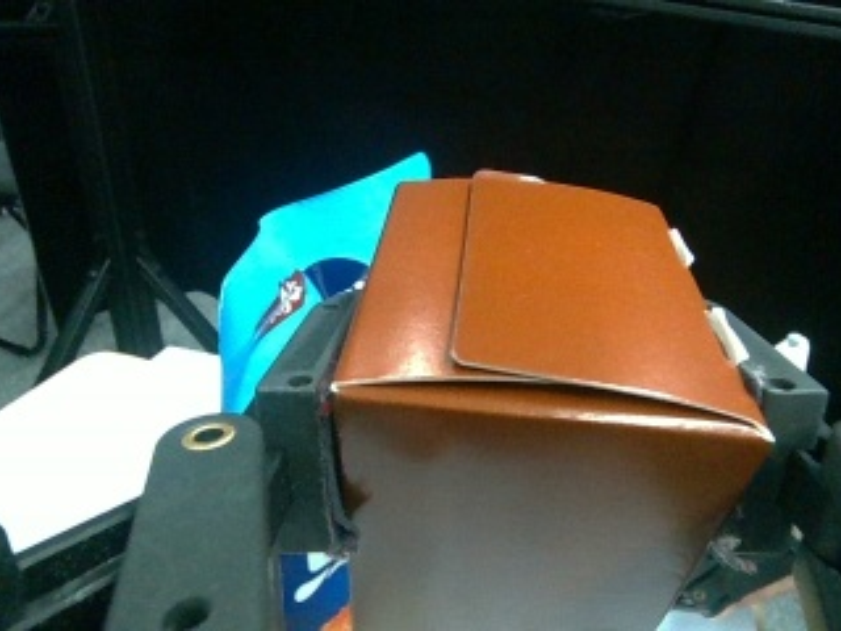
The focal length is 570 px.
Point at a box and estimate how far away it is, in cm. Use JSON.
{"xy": [550, 427], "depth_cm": 6.9}
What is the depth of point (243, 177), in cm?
128.0
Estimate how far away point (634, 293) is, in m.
0.090
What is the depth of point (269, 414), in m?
0.073
